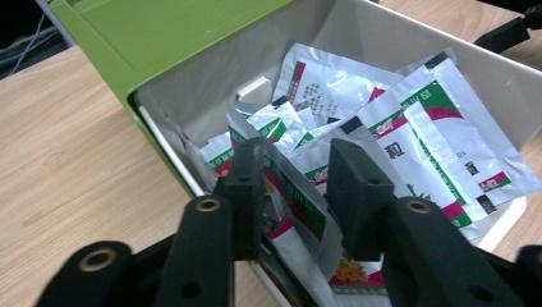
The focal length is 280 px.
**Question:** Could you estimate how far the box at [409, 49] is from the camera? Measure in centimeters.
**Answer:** about 14.8 cm

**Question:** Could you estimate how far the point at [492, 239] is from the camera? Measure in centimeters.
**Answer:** about 18.2 cm

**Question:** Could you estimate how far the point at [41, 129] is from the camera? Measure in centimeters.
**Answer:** about 29.3 cm

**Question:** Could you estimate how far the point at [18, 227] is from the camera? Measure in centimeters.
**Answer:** about 22.8 cm

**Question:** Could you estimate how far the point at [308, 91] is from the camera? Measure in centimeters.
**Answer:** about 17.0 cm

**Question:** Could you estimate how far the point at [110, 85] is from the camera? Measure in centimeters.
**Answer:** about 11.3 cm

